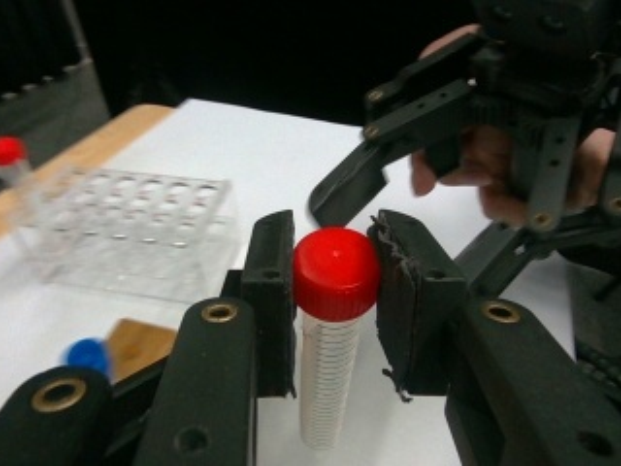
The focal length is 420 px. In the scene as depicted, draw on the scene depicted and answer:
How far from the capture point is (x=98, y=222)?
306mm

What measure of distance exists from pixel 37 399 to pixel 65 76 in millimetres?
2685

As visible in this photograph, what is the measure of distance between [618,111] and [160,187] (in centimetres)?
29.6

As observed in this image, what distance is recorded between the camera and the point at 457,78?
0.198 metres

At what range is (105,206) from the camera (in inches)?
12.59

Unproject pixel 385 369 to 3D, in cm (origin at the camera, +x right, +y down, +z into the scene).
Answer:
(5.1, 9.5, 29.3)

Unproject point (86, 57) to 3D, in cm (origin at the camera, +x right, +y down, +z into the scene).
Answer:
(-129.3, -101.3, 235.3)

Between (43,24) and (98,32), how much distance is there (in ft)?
3.613

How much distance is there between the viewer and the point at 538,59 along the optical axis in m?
0.174

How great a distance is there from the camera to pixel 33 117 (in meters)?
1.890

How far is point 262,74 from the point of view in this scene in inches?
44.26

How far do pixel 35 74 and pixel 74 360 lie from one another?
248.6 centimetres

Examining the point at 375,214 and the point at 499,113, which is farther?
the point at 375,214

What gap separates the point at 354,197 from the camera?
190 mm

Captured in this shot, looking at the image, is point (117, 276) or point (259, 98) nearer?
point (117, 276)

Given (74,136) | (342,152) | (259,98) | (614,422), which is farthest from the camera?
(74,136)

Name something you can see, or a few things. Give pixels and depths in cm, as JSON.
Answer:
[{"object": "red cap", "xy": [334, 272], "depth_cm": 8.6}]

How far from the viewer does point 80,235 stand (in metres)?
0.302
